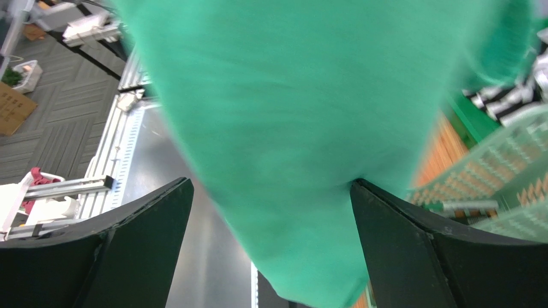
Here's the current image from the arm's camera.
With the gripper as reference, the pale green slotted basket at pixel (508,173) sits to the right.
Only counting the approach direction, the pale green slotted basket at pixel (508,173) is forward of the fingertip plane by 5.4 in.
